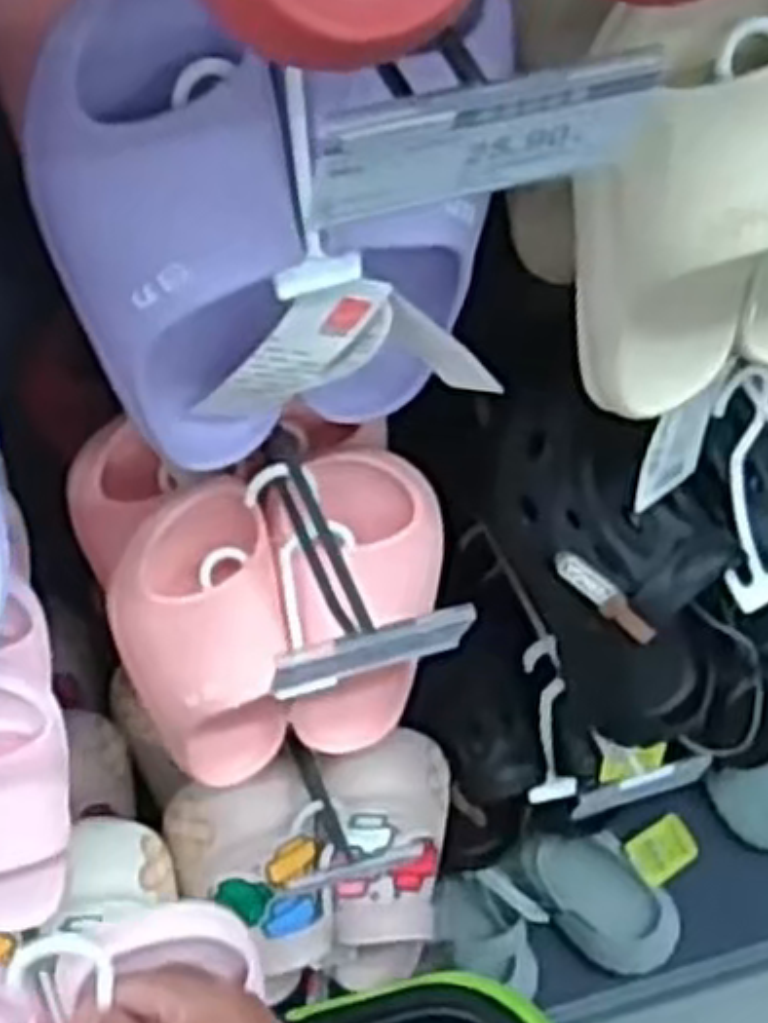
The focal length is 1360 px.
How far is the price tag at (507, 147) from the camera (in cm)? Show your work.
Edge pixels: (311, 174), (658, 93)
True size: about 10.3 cm
Size in pixels = sqrt((658 - 311)^2 + (174 - 93)^2) = 356 px
Distance = focal length * true size / size in pixels = 1360 * 10.3 / 356 = 39.3 cm
